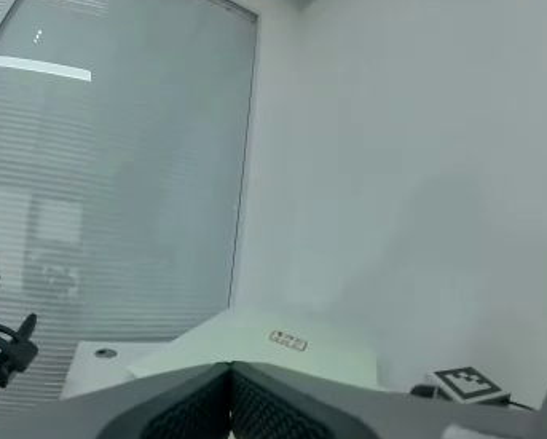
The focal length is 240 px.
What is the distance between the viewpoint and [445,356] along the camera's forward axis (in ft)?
1.748

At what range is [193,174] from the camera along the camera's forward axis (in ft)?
2.904

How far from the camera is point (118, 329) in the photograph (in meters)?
0.663

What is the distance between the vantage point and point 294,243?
1.037m

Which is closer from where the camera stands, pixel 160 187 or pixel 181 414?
pixel 181 414

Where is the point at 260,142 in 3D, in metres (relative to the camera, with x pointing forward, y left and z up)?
(1.067, 0.052, 0.344)

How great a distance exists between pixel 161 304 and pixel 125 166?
50.8 centimetres

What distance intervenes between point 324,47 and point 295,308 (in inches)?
48.87

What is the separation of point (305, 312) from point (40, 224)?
3.277 feet

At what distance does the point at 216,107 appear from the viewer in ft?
3.155

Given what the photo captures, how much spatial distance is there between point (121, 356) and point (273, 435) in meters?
0.715

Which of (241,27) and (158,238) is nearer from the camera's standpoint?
(158,238)

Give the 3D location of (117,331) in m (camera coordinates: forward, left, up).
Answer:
(0.658, 0.530, -0.379)

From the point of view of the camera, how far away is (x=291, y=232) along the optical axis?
1061mm

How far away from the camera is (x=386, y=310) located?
0.694 m

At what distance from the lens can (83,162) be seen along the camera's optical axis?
63.7 centimetres

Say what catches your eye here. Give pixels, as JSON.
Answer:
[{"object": "folder", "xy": [284, 351]}]

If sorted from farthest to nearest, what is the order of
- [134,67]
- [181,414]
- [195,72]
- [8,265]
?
[195,72] → [134,67] → [8,265] → [181,414]
